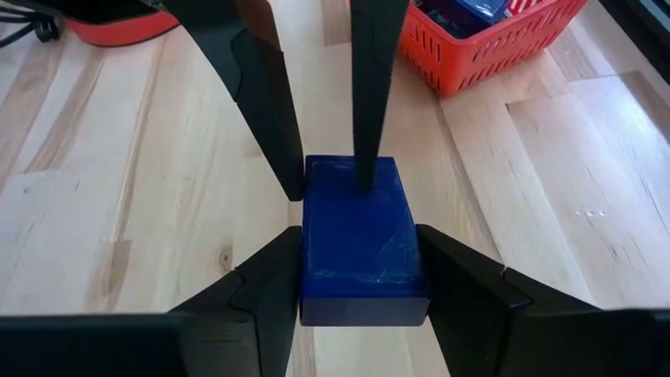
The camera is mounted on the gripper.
[request] How much reach is still needed along the approach axis to get level with the red basket at x=454, y=62, in centimetres? Format: JSON
[reply] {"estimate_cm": 10.9}
[request] Work out how far left or right the red basket at x=454, y=62 is from the claw. (Unit: centimetres) Format: JSON Count right as positive.
[reply] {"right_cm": 5.8}
[request] Determine how far the end effector tips are from the blue block at x=363, y=283. (Unit: centimetres) Format: JSON
[reply] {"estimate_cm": 2.3}
